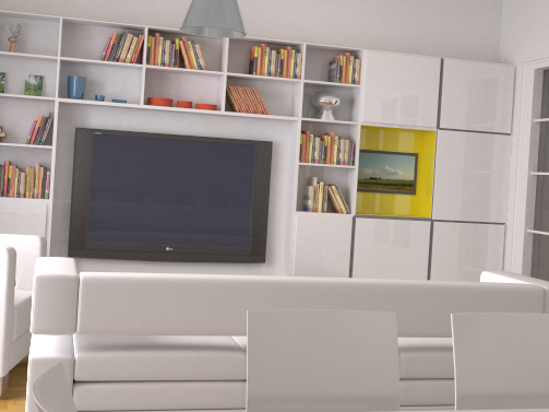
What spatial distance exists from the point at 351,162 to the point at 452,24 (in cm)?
174

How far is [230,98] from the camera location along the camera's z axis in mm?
8333

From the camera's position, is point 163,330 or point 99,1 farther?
point 99,1

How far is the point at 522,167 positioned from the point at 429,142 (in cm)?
88

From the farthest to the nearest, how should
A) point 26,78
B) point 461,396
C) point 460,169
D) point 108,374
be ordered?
1. point 460,169
2. point 26,78
3. point 108,374
4. point 461,396

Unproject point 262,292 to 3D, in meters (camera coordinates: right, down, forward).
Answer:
(-0.05, 0.39, 4.46)

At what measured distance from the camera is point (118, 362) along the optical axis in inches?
171

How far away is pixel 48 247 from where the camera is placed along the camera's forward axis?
8.00m

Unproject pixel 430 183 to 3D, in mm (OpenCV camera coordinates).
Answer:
(1422, -209, 8735)

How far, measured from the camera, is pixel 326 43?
8785 millimetres

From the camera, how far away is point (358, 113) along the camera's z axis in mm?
8522

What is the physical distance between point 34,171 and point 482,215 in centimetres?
392

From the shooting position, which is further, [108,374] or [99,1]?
[99,1]

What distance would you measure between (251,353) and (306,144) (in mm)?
5695

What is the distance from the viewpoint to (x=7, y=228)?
791cm

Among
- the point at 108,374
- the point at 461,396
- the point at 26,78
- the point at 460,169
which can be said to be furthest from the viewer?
the point at 460,169

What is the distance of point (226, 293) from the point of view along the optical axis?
4.42 metres

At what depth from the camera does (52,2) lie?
27.1ft

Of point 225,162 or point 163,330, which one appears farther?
point 225,162

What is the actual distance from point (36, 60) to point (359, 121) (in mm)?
2748

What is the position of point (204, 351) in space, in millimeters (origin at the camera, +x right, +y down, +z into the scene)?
(-310, 654, 4437)

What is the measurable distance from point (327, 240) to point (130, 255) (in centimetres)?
168

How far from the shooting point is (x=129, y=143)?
8.29 m
